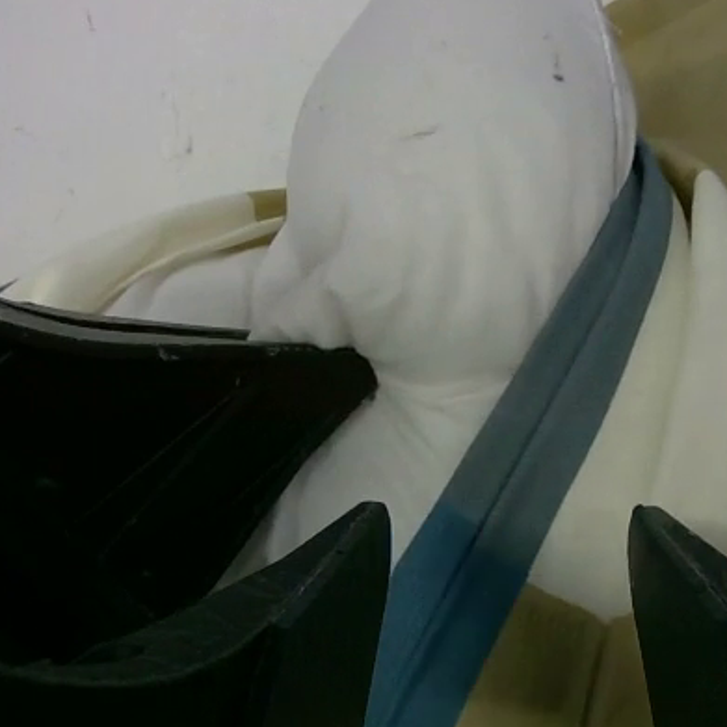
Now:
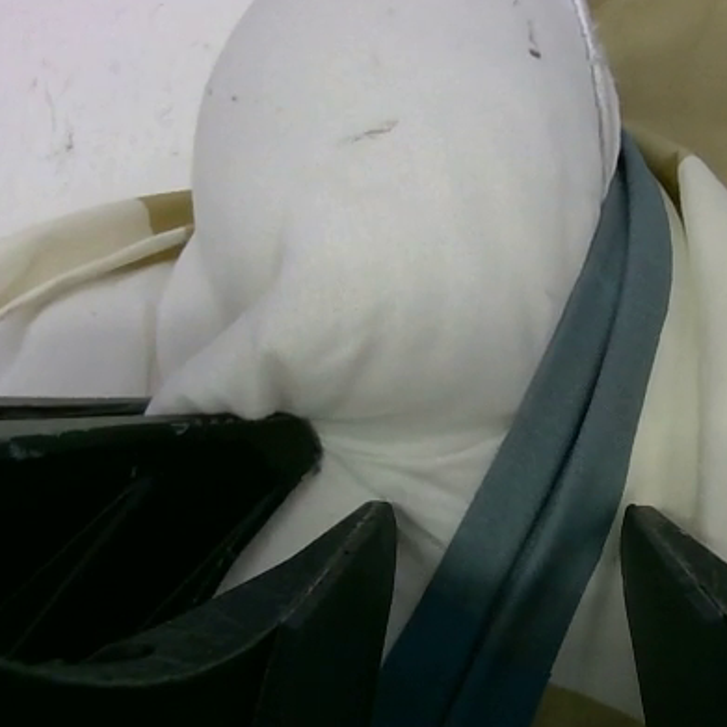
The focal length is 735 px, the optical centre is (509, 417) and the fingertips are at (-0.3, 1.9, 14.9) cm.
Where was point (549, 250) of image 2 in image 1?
[557, 235]
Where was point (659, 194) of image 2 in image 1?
[669, 200]
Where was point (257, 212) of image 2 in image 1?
[329, 193]
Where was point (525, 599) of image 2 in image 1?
[507, 514]
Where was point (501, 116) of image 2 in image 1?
[524, 127]
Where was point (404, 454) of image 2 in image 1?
[430, 394]
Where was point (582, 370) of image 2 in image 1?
[578, 333]
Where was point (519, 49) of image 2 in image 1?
[545, 74]
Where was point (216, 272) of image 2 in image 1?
[299, 245]
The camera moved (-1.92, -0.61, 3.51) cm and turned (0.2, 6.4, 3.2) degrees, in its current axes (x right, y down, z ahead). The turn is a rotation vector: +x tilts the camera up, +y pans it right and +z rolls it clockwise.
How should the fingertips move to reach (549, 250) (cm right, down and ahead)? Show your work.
Match in image 1: (557, 235)
Lens distortion: small
With the camera's turn undone = (557, 235) rotated by (-0.2, -6.4, -3.2) degrees = (465, 238)
Shift in x = 465 - 549 = -84 px
Pixels from centre = 465 - 509 = -44 px
Depth = (focal length × move right - pixels from centre × move ahead) / shift = (735 × (-1.92) - (-44) × 3.51) / (-84) = (-1411.2 - (-154.44)) / (-84) = -1256.76 / (-84) = 15.0 cm
Right of the camera = (x - centre x) × depth / focal length = (549 - 509) × 15.0 / 735 = 0.8 cm
Down from the camera = (y - centre y) × depth / focal length = (250 - 417) × 15.0 / 735 = -3.4 cm
Offset = (right, down, depth) - fingertips = (0.8, -3.4, 15.0) - (-0.3, 1.9, 14.9) = (1.1, -5.3, 0.1) cm
Between the fingers? no
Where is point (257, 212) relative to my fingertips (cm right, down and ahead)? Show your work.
Match in image 1: (329, 193)
Lens distortion: small
With the camera's turn undone = (329, 193) rotated by (-0.2, -6.4, -3.2) degrees = (227, 201)
Shift in x = 227 - 257 = -30 px
Pixels from centre = 227 - 509 = -282 px
Depth = (focal length × move right - pixels from centre × move ahead) / shift = (735 × (-1.92) - (-282) × 3.51) / (-30) = (-1411.2 - (-989.82)) / (-30) = -421.38 / (-30) = 14.0 cm
Right of the camera = (x - centre x) × depth / focal length = (257 - 509) × 14.0 / 735 = -4.8 cm
Down from the camera = (y - centre y) × depth / focal length = (212 - 417) × 14.0 / 735 = -3.9 cm
Offset = (right, down, depth) - fingertips = (-4.8, -3.9, 14.0) - (-0.3, 1.9, 14.9) = (-4.5, -5.8, -0.9) cm
Between the fingers? no
